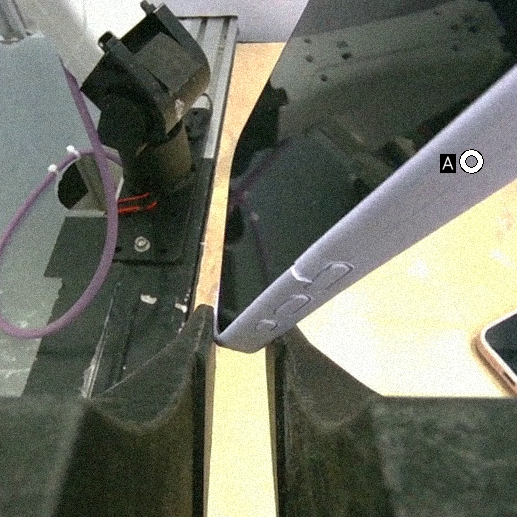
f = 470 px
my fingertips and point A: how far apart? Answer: 103mm
